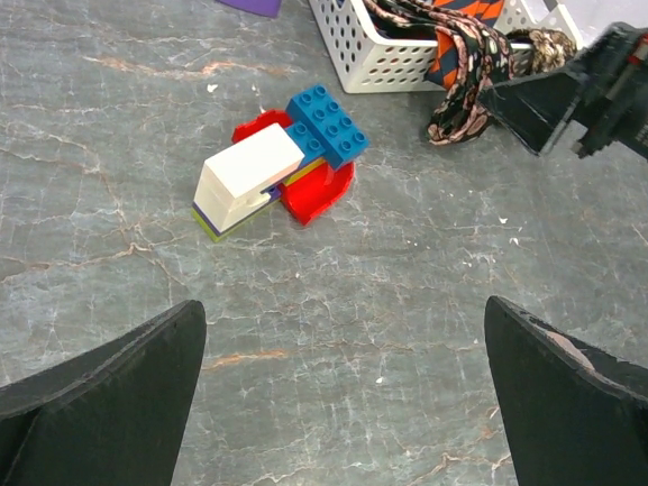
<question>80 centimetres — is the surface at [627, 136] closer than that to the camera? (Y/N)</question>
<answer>Y</answer>
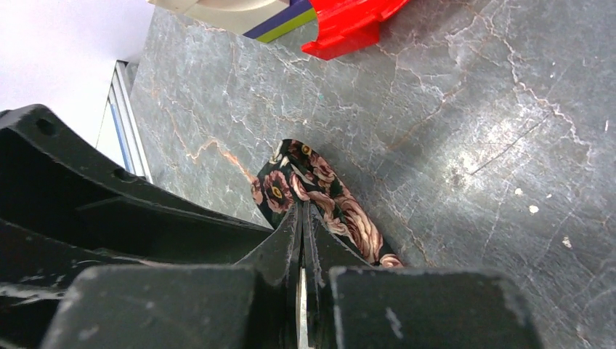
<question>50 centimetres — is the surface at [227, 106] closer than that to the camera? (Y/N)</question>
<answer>Y</answer>
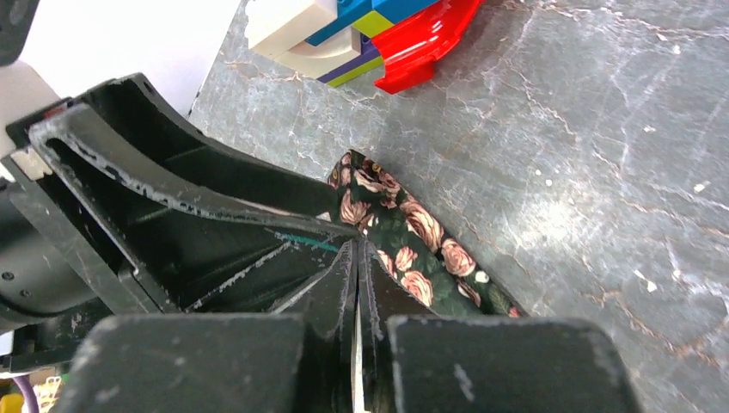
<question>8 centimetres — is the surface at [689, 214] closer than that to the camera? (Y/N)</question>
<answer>N</answer>
